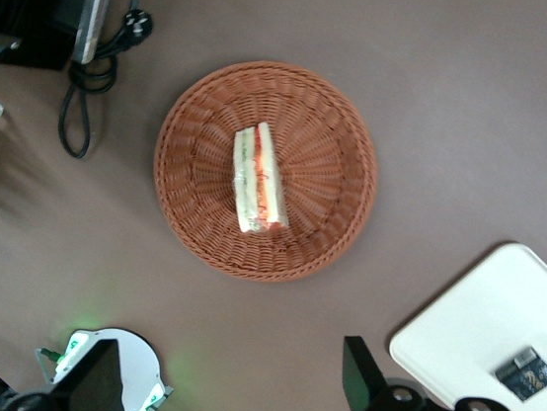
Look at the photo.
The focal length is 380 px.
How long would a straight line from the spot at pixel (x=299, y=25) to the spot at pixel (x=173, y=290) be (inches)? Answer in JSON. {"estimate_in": 17.4}
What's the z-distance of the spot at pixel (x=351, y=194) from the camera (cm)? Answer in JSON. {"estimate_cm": 51.7}
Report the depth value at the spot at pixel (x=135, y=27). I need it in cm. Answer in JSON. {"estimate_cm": 49.8}
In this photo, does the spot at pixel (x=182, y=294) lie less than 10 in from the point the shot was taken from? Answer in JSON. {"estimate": false}
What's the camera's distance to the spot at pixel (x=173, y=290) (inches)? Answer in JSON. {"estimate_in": 24.6}
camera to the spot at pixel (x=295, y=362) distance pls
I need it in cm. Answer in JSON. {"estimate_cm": 63.8}
